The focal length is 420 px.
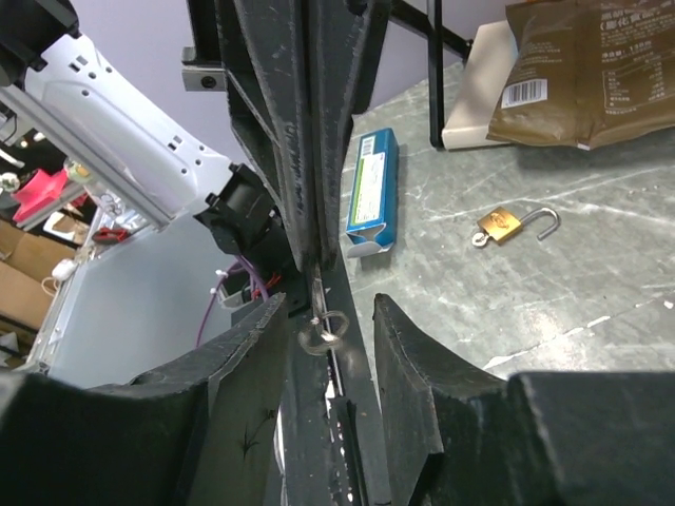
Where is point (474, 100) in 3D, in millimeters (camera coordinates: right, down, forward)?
(174, -202, 557)

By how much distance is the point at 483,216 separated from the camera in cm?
46.8

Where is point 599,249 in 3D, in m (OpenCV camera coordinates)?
(0.236, -0.001, 0.381)

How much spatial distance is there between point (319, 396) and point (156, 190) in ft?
0.913

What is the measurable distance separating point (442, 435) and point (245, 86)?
134 millimetres

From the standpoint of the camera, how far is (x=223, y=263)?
0.647 metres

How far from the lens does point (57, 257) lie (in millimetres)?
2147

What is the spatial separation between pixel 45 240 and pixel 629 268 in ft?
8.197

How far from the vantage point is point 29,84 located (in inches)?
14.63

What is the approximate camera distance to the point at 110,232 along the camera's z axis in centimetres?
89.2

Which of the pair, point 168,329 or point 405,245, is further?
point 168,329

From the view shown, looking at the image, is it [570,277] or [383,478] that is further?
[570,277]

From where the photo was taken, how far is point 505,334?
1.227ft

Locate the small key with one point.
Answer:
(322, 330)

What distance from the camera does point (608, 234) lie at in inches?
15.20

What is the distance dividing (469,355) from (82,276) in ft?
2.675

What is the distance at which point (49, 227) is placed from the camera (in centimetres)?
165.2
